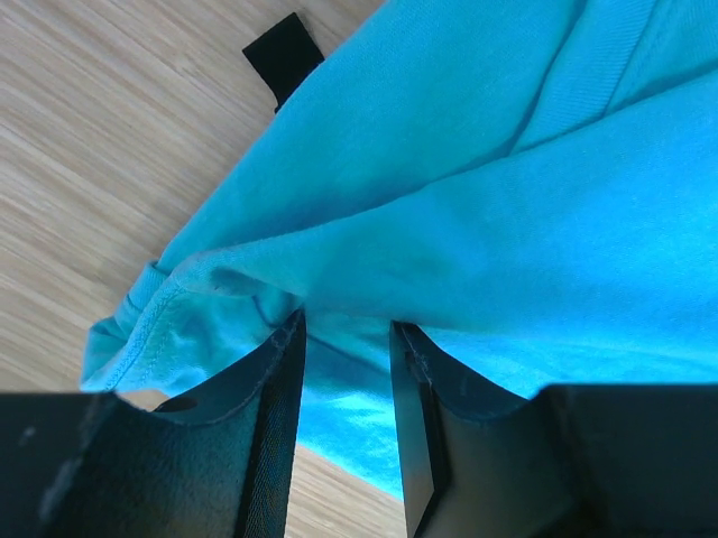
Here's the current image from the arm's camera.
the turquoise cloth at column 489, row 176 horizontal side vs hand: Right
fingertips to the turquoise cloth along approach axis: 1.4 cm
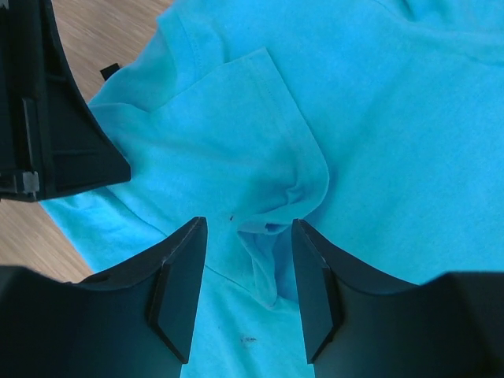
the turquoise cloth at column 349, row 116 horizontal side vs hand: Right
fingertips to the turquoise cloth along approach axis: 8.6 cm
